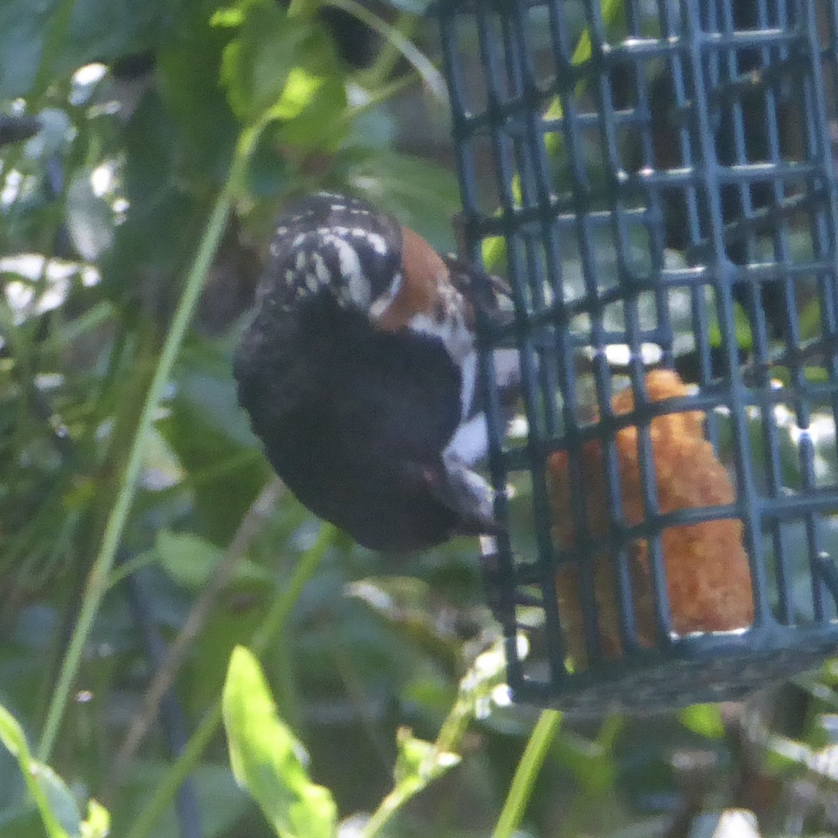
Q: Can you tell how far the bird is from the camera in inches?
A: The camera is separated from the bird by 23.5 inches.
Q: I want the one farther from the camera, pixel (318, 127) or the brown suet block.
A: Of pixel (318, 127) and the brown suet block, the camera is farther from pixel (318, 127).
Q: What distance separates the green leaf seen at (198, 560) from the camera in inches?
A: Along the camera's viewing axis, the green leaf seen at (198, 560) is 22.0 inches out.
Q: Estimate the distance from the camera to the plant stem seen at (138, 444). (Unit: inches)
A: The z-distance from the camera to the plant stem seen at (138, 444) is 20.8 inches.
